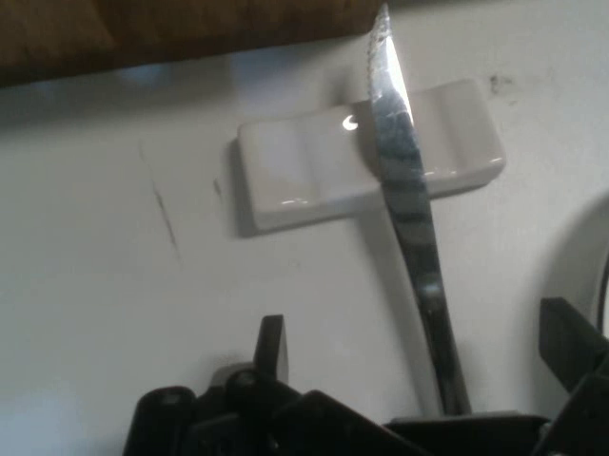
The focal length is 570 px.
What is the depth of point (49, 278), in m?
0.228
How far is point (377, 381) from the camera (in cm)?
22.1
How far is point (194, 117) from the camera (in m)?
0.248
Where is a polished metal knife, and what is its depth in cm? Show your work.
Position in the image: (402, 175)
Endpoints: (390, 216), (430, 208)
Size in the image = √((430 − 390)² + (216 − 208)²) = 41 px
Actual size ≈ 1.6 cm
Distance = focal length × actual size ÷ size in the image = 570 × 1.6 ÷ 41 = 22.2 cm
